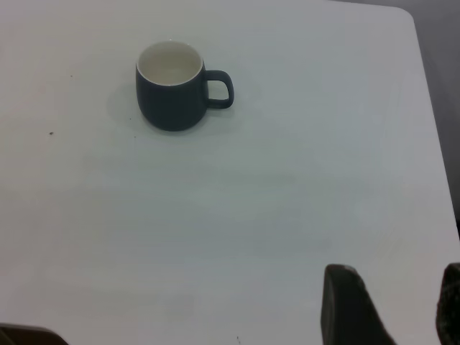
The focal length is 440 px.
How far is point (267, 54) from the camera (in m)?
0.651
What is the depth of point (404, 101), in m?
0.611
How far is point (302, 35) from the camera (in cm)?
67.3
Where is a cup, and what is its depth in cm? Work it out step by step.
Location: (173, 77)
Edges: (158, 42), (199, 120)
Apparent size = sqrt((199 - 158)^2 + (120 - 42)^2) = 88 px
Physical size ≈ 10.8 cm
Distance = focal length * physical size / apparent size = 440 * 10.8 / 88 = 54.0 cm
